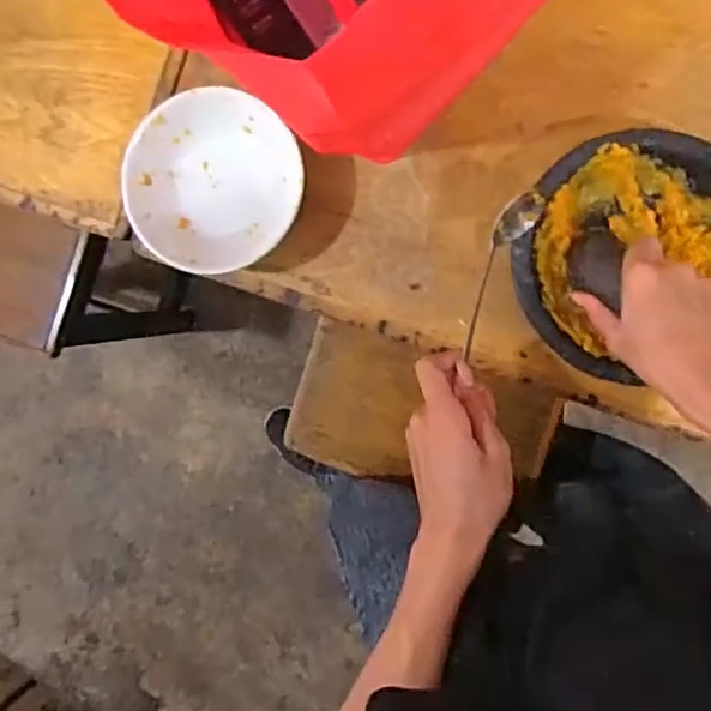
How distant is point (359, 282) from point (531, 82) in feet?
0.755

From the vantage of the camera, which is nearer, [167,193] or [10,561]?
[167,193]

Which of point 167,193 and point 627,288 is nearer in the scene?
point 627,288

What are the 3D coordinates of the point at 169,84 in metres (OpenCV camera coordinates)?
(-0.174, -0.254, 0.619)

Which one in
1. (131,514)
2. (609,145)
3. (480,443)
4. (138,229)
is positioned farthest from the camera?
(131,514)

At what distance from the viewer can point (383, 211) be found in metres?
0.607

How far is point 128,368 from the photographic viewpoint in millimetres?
1391

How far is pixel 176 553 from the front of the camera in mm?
1424

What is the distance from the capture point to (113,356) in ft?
4.569

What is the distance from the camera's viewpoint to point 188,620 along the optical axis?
4.664 ft

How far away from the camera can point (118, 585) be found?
4.649 ft

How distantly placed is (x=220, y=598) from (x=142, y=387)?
446mm

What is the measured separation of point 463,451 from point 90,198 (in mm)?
421

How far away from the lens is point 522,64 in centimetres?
57.1

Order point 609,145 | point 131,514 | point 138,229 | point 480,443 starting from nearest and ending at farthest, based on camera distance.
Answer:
point 480,443 → point 609,145 → point 138,229 → point 131,514

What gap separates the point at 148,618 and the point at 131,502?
0.223 m

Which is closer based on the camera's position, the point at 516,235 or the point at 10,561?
the point at 516,235

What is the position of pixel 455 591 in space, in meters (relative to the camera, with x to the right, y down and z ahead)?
(0.064, 0.149, 0.460)

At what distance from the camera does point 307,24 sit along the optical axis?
0.486m

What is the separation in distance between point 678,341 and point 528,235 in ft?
0.504

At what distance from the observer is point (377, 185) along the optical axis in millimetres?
606

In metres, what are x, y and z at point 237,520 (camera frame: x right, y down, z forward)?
(-0.235, 0.325, 1.421)

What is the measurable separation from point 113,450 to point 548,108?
113.7 centimetres
